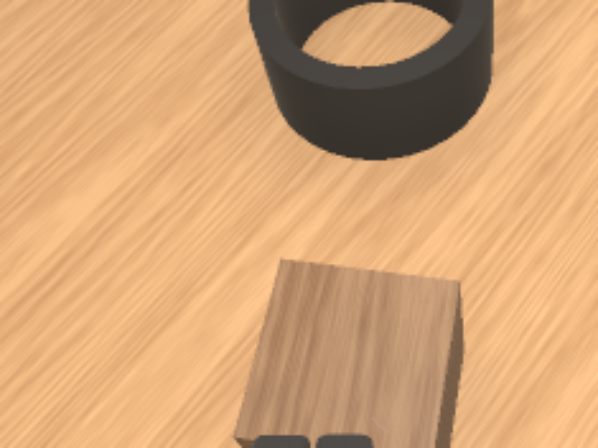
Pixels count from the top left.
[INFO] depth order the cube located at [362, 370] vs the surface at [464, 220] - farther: surface at [464, 220]
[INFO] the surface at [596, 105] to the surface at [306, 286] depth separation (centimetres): 8.1
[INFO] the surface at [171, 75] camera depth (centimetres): 41.9
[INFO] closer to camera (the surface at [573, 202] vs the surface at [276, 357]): surface at [276, 357]
